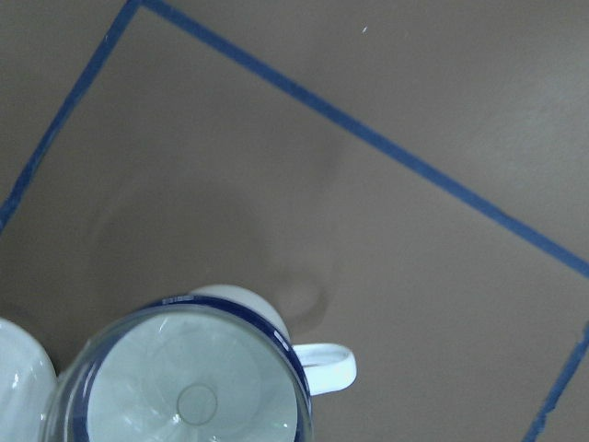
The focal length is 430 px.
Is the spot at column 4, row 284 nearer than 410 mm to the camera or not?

yes

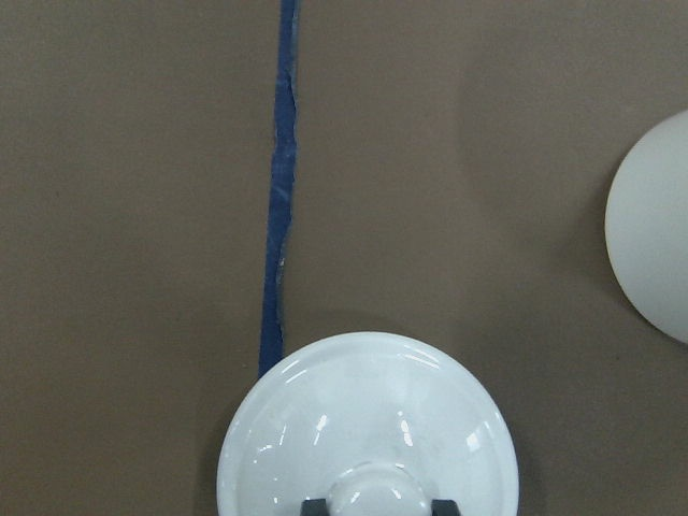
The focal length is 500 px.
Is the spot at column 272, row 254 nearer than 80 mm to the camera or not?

no

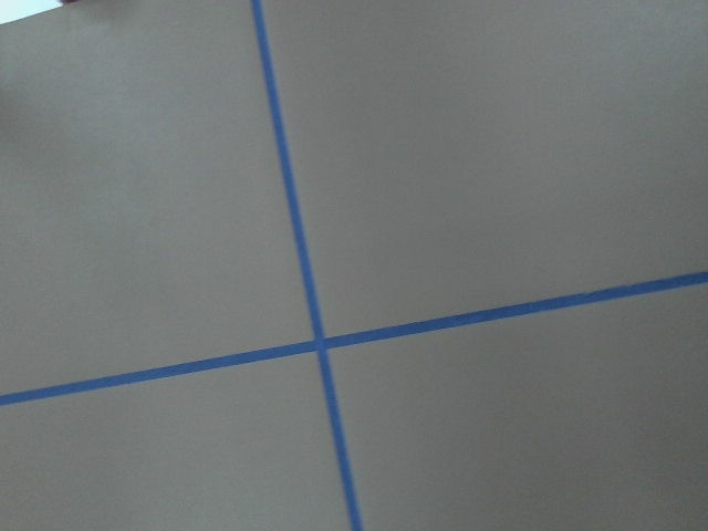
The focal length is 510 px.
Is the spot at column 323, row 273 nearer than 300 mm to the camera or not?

no

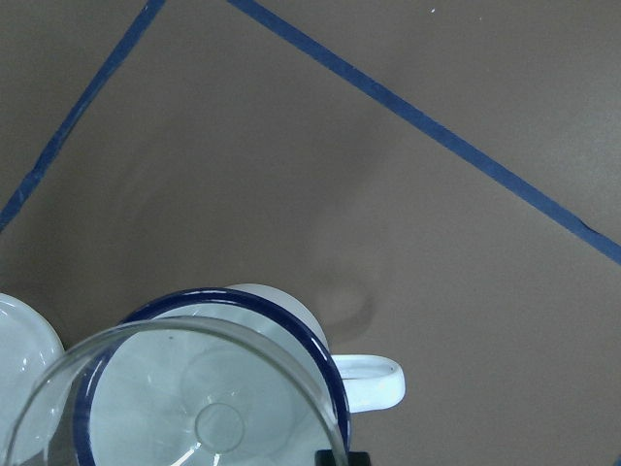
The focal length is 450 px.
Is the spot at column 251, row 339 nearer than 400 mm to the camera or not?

yes

